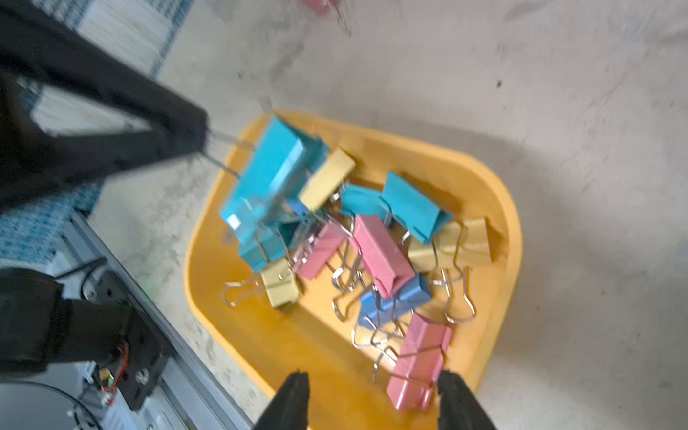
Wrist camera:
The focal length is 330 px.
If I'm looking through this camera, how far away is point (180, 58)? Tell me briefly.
From the viewpoint of this photo, point (180, 58) is 22.4 in away.
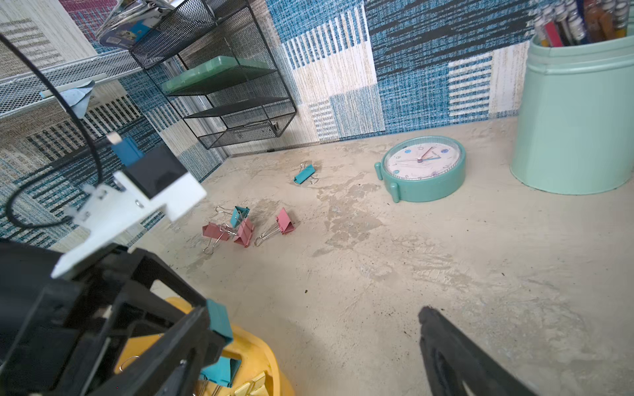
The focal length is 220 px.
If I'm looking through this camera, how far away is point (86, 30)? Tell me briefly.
From the viewpoint of this photo, point (86, 30) is 23.3 in away.
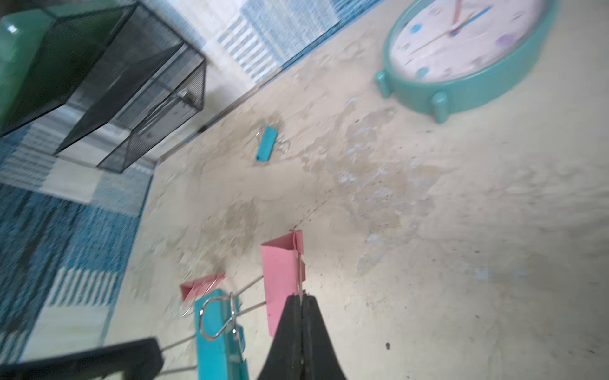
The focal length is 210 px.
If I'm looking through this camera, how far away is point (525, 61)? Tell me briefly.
From the viewpoint of this photo, point (525, 61) is 6.8 in away.
